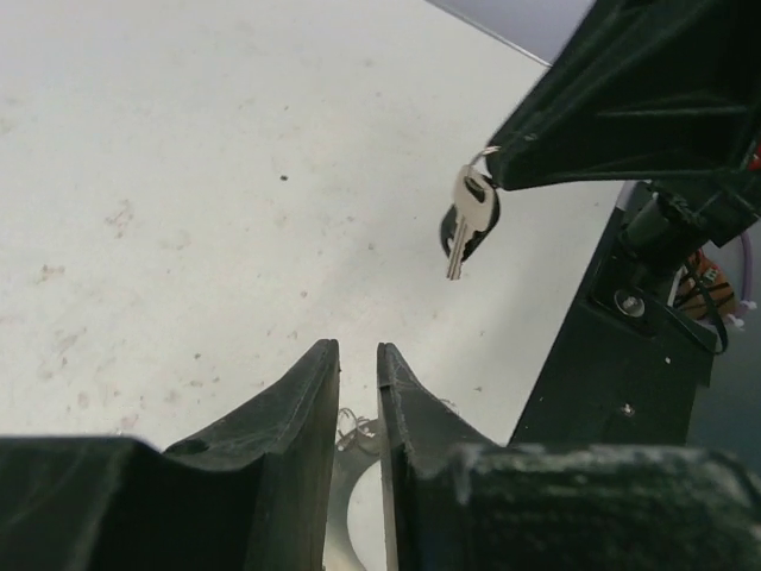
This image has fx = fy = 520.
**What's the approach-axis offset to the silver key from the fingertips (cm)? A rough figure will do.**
7

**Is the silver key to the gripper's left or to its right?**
right

